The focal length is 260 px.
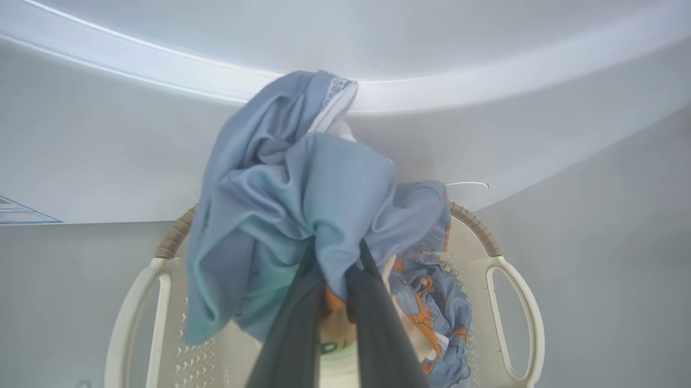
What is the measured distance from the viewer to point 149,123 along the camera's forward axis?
0.483 feet

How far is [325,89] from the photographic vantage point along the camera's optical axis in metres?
0.113

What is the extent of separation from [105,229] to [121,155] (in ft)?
0.677

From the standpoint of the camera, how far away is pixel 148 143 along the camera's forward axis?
163mm

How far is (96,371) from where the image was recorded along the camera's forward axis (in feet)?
0.831

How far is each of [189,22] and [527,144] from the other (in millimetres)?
245

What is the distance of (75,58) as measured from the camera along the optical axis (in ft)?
0.370

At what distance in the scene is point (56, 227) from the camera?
0.966 ft

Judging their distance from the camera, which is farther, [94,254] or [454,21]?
[94,254]

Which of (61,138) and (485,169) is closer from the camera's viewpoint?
(61,138)

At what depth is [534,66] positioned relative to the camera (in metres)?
0.154

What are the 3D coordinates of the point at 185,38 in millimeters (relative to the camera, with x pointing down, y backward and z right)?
(-72, -123, -74)

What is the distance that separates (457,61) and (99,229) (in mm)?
404

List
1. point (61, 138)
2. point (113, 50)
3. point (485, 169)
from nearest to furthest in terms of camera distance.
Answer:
point (113, 50) → point (61, 138) → point (485, 169)

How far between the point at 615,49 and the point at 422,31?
10.9 centimetres

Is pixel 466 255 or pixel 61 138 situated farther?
pixel 466 255

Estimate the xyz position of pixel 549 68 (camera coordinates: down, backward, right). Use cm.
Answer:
(-7.3, -15.2, 11.8)

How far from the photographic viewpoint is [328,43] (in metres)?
0.137

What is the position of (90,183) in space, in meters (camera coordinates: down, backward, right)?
(-0.008, -0.199, -0.198)

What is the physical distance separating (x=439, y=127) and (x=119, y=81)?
7.19 inches

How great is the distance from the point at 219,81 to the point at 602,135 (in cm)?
29.4

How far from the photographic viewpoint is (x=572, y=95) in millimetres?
165

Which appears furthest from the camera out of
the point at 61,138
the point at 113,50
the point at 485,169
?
the point at 485,169
